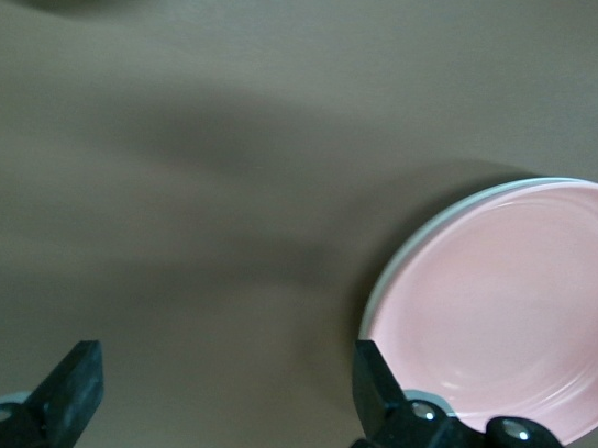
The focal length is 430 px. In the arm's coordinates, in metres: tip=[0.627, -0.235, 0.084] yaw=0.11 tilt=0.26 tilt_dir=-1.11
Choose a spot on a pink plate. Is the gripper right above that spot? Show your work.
Pink plate: pixel (485, 313)
Spot straight below the gripper: (223, 248)
Offset right in the image ≈ 0.163 m
Offset up in the image ≈ -0.053 m
Image right, in the arm's axes = (cos(yaw), sin(yaw)) = (cos(0.11), sin(0.11)) = (0.994, 0.110)
Image up, in the arm's axes = (-sin(yaw), cos(yaw)) = (-0.110, 0.994)
Move = offset right · image right + offset up · image up = 0.163 · (0.994, 0.110) + (-0.053) · (-0.110, 0.994) = (0.168, -0.035) m
Target = tip + move = (0.627, -0.235) + (0.168, -0.035) = (0.795, -0.270) m
Distance to move = √(0.168² + (-0.035)²) = 0.172 m
Lined up (within 0.02 m)? 0.172 ≥ 0.02, so no
